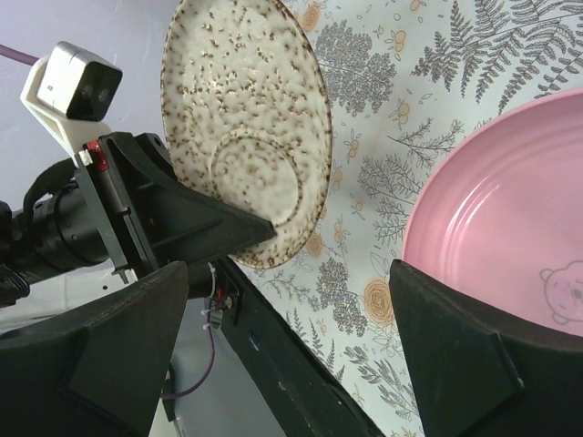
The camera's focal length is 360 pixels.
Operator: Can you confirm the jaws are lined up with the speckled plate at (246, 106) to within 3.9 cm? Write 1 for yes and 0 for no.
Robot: 1
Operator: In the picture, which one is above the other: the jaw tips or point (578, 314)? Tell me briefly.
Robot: The jaw tips appear above point (578, 314) in the picture.
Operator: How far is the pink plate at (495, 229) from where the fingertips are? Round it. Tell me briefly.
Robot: About 14 cm.
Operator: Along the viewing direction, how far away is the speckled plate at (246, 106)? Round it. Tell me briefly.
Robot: About 21 cm from the camera.
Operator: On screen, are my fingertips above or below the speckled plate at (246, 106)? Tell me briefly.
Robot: The fingertips appear below the speckled plate at (246, 106) in the picture.
